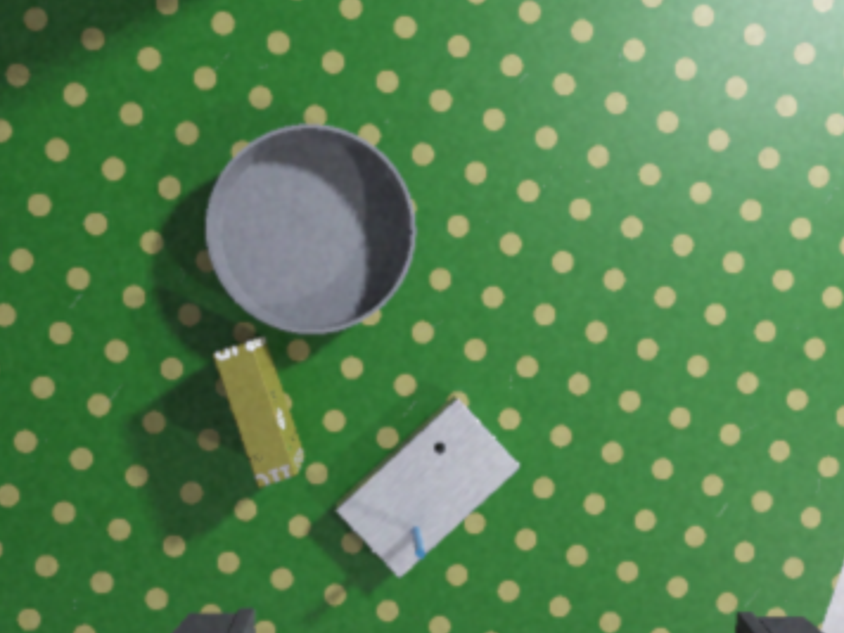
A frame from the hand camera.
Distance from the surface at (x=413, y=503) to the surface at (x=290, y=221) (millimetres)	173
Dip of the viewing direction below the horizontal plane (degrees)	86
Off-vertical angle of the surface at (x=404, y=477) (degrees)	90
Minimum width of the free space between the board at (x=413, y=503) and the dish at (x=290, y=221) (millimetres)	68
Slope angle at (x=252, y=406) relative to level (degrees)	0
